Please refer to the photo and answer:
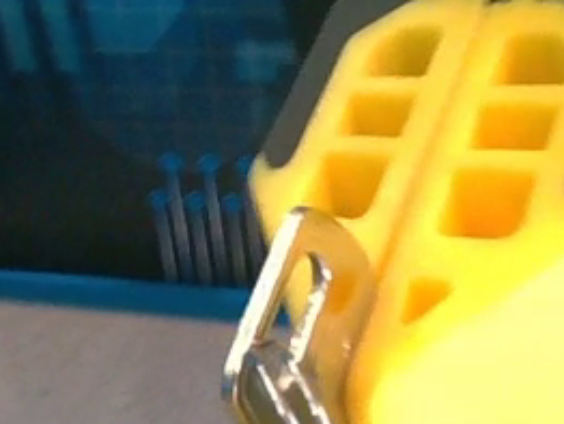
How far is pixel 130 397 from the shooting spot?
2.260 ft

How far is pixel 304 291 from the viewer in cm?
9.6

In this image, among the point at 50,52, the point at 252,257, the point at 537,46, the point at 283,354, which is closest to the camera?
the point at 283,354

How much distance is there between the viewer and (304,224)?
90 mm

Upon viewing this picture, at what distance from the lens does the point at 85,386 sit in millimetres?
706

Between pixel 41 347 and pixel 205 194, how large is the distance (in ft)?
0.66

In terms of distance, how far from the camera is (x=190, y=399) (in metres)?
0.68

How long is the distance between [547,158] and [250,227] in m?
0.69

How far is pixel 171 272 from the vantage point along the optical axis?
2.747 ft

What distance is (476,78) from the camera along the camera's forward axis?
10.8 centimetres

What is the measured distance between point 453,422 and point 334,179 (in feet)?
0.12

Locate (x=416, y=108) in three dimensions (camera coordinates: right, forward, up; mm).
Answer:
(18, 109, 13)

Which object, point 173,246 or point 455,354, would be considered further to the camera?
point 173,246

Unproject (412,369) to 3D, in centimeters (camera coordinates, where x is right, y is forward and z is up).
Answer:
(1.4, 8.7, -1.6)

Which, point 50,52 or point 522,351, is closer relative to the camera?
point 522,351

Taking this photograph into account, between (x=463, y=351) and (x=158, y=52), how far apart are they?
0.66 metres

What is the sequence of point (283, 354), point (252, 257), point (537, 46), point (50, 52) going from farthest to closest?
1. point (252, 257)
2. point (50, 52)
3. point (537, 46)
4. point (283, 354)

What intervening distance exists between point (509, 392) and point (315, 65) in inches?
2.19

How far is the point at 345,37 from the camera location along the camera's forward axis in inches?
4.89

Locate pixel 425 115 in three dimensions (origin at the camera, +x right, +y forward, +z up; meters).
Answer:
(0.019, 0.107, 0.012)

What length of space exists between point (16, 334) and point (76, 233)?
119 millimetres

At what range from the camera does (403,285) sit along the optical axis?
3.66 inches
